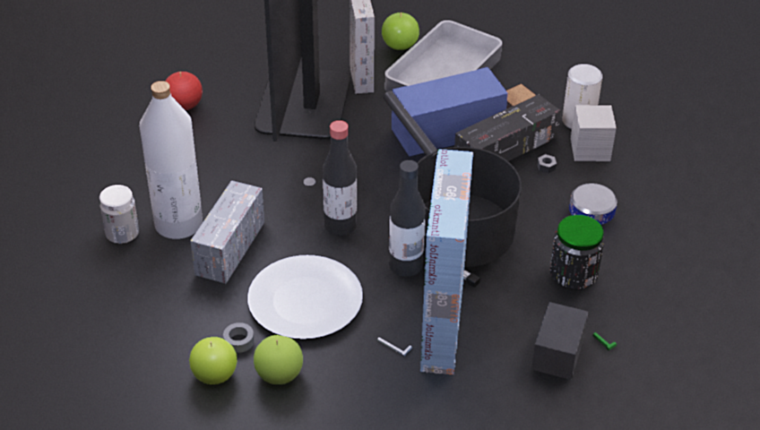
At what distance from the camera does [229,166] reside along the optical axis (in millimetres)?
2447

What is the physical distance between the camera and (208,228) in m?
2.19

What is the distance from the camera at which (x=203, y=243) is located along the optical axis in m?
2.17

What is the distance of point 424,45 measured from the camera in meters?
2.71

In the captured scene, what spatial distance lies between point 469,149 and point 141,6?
950mm

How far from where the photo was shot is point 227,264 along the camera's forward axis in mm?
2197

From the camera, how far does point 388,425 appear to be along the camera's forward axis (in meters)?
1.99

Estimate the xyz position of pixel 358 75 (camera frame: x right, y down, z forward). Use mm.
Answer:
(-45, -286, 2590)

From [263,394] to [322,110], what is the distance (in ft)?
2.40

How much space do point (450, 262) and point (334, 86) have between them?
82.8cm

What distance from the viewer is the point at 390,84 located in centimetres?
260.6

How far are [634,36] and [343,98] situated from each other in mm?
681

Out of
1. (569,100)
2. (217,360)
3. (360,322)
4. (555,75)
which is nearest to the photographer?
(217,360)

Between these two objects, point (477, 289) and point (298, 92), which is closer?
point (477, 289)

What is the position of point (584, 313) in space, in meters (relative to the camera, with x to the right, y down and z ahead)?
(0.338, 0.163, 2.083)

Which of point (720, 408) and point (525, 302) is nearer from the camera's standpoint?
point (720, 408)

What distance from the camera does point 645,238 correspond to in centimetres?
230.9
